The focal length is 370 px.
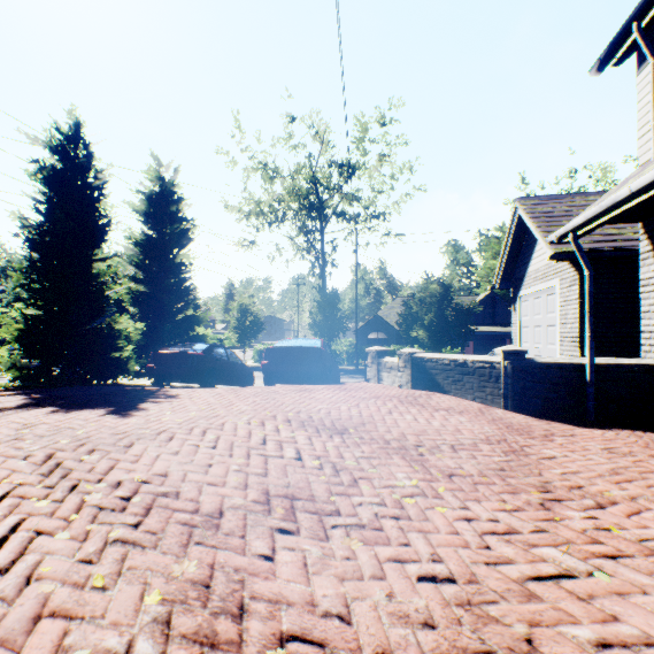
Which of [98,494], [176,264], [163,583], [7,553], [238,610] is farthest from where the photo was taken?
[176,264]

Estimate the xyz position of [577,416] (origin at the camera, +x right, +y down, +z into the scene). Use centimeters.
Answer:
(434, 156, 656)

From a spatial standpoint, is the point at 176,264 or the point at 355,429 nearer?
the point at 355,429

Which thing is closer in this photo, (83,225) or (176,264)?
(83,225)

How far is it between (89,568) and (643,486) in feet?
15.7

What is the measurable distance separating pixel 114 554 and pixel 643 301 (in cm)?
853

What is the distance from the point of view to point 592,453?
469cm

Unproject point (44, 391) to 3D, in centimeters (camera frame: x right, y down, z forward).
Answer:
(-758, 173, 955)

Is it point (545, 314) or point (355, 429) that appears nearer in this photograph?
point (355, 429)

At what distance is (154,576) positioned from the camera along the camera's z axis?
2.11 meters

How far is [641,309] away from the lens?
22.4ft

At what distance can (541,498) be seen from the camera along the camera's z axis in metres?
3.39

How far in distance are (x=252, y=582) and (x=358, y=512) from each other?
1.08 meters

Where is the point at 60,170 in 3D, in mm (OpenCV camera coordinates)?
(-9419, -5497, 12625)

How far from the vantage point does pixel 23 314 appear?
40.6ft

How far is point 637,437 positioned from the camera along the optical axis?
5.50 m

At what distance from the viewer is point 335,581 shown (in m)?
2.15

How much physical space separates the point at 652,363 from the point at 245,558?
7.34 meters

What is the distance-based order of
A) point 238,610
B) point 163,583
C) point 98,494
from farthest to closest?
1. point 98,494
2. point 163,583
3. point 238,610

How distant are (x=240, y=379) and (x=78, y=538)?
1181 centimetres

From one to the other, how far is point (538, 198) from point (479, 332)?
28163mm

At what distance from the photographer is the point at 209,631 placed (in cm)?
176

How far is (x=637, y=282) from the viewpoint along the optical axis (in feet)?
29.3
